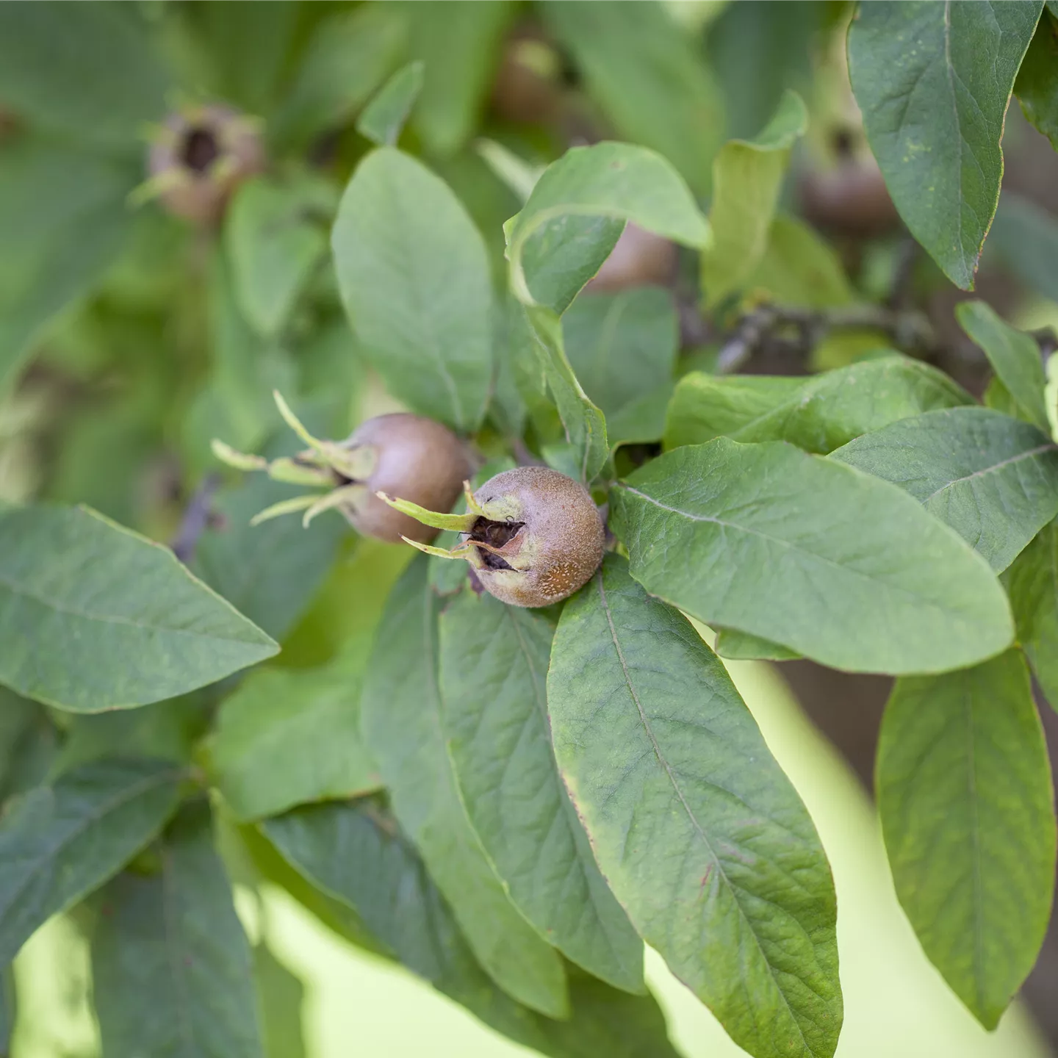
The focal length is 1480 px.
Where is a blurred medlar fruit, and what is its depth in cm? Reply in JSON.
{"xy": [369, 472], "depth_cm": 31.2}
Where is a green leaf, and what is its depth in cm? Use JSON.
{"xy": [437, 798], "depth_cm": 32.2}
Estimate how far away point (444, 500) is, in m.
0.319
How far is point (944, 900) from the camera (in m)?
0.318
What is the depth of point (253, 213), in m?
0.442
